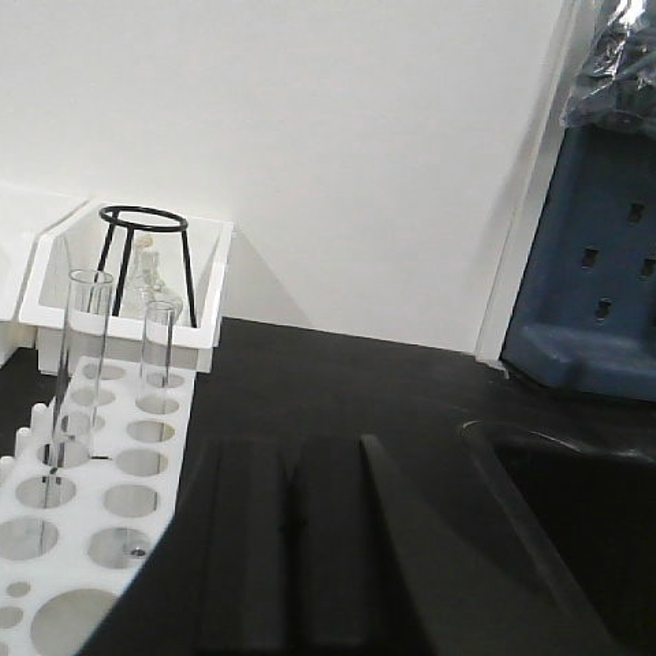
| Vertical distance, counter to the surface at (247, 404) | 0.000 m. |
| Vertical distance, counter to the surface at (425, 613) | 0.216 m. |
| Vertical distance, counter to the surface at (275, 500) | 0.209 m. |
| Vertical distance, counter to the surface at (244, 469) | 0.208 m. |
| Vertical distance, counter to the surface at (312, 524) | 0.208 m. |
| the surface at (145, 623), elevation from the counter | 0.208 m. |
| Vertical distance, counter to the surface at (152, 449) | 0.094 m. |
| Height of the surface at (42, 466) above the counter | 0.095 m. |
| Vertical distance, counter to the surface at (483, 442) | 0.000 m. |
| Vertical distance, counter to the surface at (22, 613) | 0.093 m. |
